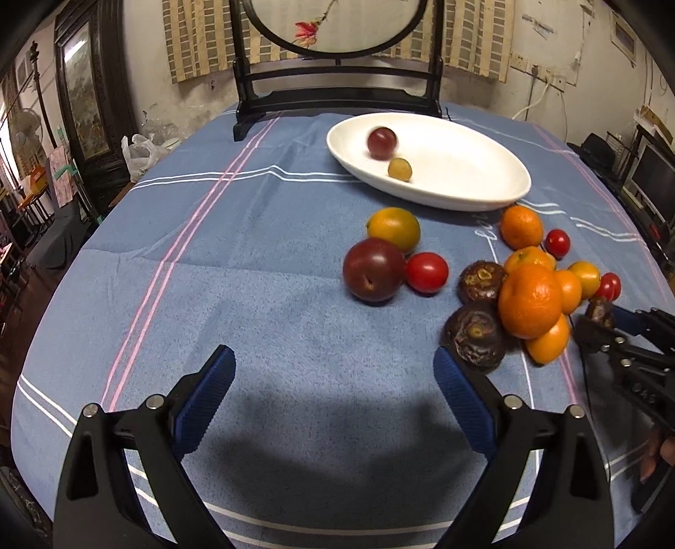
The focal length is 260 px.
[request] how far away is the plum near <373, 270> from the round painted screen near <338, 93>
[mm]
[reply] 394 mm
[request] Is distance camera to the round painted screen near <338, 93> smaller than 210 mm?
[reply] no
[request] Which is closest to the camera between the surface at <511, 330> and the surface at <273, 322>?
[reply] the surface at <511, 330>
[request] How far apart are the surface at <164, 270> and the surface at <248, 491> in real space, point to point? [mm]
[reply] 185 mm
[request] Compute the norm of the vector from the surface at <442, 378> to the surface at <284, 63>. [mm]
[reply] 1162 mm
